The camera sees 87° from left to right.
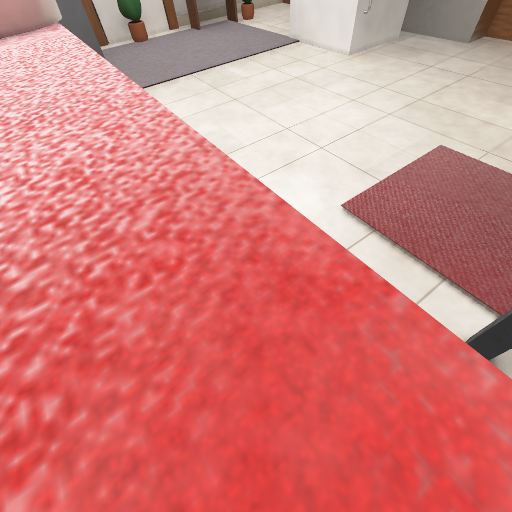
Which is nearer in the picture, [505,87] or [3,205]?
[3,205]

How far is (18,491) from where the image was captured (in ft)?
0.314

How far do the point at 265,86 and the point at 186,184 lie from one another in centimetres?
280.5

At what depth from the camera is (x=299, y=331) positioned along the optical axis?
126mm

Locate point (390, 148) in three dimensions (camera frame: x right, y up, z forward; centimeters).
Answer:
(88.2, 70.5, 176.0)

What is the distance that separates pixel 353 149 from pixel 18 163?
187.2 centimetres

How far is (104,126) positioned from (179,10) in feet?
17.933

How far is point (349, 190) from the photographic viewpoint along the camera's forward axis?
1523 millimetres

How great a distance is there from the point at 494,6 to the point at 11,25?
4287 millimetres

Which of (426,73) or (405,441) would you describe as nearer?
(405,441)

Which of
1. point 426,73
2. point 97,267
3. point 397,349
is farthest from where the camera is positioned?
point 426,73

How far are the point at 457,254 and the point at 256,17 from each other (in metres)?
5.047

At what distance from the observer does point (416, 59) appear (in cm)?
272.9

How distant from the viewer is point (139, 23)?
3612mm

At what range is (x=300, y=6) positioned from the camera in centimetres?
310.5

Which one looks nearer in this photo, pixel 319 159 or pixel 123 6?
pixel 319 159

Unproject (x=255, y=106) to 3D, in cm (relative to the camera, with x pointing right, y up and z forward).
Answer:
(-0.4, 127.0, 228.1)

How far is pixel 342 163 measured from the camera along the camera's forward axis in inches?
66.52

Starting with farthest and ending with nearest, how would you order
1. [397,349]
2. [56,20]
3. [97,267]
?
[56,20], [97,267], [397,349]

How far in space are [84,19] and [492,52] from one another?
13.833 feet

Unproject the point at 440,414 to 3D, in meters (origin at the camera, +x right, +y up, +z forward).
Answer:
(0.070, -0.060, 0.102)

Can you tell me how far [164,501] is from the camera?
92 mm

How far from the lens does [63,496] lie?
9.4 centimetres
